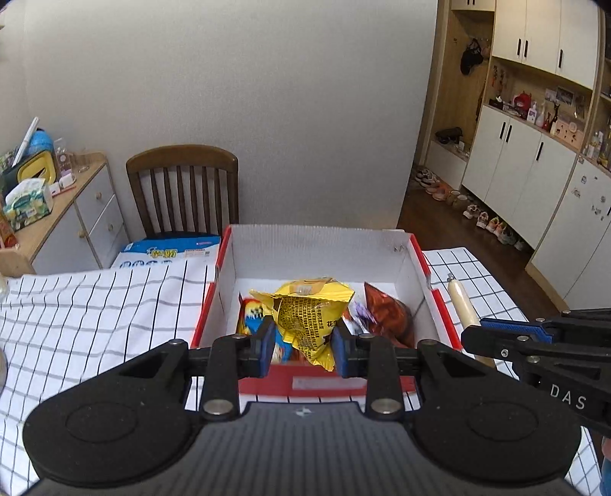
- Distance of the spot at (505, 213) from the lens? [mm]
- Depth: 1863 mm.
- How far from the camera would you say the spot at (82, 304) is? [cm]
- I'd say 39.1 cm.
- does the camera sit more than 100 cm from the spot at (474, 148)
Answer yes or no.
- Yes.
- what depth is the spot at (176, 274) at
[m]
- Around 0.450 m.
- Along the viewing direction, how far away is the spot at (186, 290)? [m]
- Roughly 0.444 m from the viewpoint.
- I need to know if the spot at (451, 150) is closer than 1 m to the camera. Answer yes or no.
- No.
